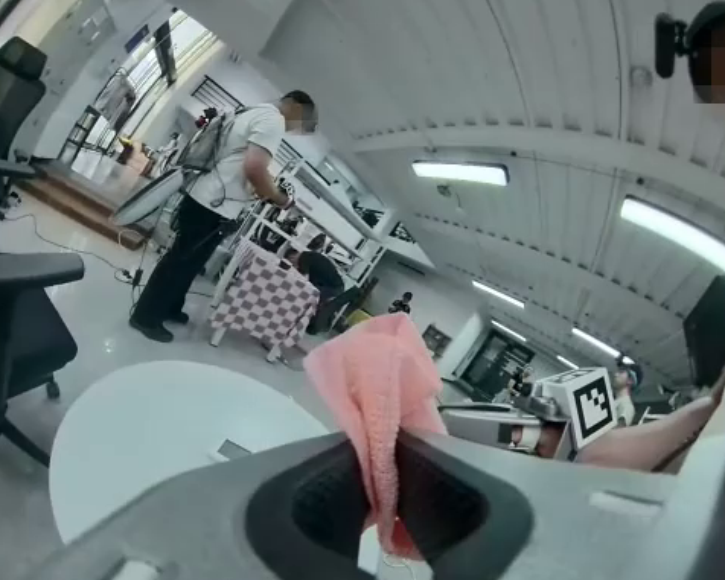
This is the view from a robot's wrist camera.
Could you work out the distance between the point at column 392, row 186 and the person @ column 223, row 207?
3.51 meters.
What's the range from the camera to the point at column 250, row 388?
0.46 meters.
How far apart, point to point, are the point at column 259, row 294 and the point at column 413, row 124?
2.54 meters.
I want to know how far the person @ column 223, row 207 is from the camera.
1.23 meters.
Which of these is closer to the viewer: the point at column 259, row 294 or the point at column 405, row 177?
The point at column 259, row 294.
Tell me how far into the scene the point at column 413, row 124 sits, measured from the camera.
2.44 meters.
